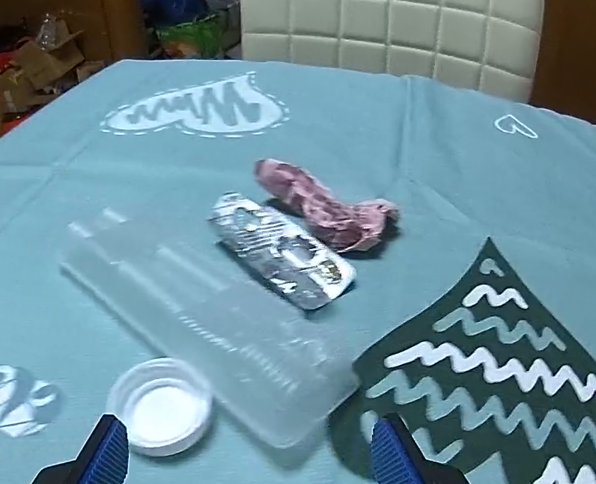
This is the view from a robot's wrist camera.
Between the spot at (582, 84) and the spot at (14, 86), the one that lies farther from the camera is the spot at (14, 86).
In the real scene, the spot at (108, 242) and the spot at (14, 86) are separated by 2318 mm, point to point.
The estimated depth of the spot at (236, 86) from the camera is 447 mm.
